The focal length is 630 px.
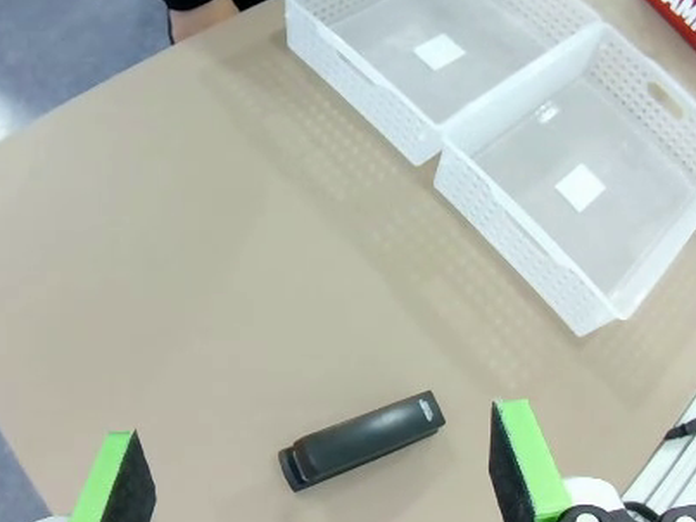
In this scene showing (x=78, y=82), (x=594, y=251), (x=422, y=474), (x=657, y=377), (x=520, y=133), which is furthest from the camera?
(x=78, y=82)

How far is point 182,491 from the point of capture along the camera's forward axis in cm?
42.3

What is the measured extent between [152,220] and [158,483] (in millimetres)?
219

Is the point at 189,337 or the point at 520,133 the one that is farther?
the point at 520,133

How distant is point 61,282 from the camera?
1.559 ft

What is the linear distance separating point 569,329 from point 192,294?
32.5 centimetres

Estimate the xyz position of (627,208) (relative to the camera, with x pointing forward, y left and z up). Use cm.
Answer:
(60.3, -29.0, 5.3)

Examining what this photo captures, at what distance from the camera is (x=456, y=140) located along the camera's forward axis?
0.536 meters

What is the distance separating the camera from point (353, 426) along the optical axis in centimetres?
42.2

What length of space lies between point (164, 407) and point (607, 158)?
502mm

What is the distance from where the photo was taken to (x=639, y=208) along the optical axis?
606 millimetres

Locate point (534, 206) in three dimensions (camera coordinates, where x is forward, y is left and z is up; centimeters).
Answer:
(58.1, -17.9, 5.1)

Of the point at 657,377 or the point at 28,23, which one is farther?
the point at 28,23

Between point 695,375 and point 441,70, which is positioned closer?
point 695,375

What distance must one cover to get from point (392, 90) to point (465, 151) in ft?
0.313

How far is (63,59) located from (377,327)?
5.449 feet

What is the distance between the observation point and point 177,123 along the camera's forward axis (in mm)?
560

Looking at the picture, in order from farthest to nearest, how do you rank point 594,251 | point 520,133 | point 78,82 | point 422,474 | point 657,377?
point 78,82
point 520,133
point 594,251
point 657,377
point 422,474

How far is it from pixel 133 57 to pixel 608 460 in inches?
68.03

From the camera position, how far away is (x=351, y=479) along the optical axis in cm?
44.8

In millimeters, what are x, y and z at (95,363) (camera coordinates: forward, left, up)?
(453, 193, -81)

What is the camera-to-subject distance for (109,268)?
488 millimetres

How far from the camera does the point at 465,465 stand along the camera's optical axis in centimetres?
46.6
